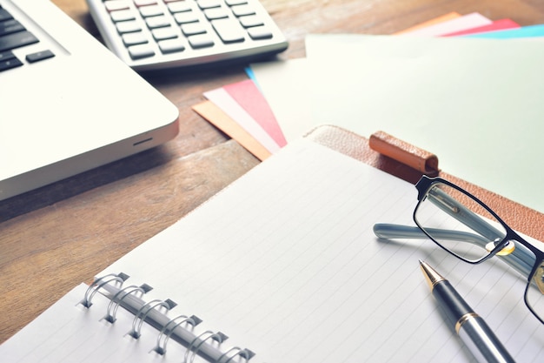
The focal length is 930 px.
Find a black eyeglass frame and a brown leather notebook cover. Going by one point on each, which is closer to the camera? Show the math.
Black eyeglass frame: at (508, 236), depth ≈ 43.9 cm
Brown leather notebook cover: at (414, 174), depth ≈ 49.7 cm
Depths: 43.9 < 49.7
Closer to the camera: black eyeglass frame
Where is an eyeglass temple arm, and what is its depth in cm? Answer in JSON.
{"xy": [454, 235], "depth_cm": 45.6}
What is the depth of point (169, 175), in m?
0.514
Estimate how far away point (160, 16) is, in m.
0.601
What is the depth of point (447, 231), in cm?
45.8
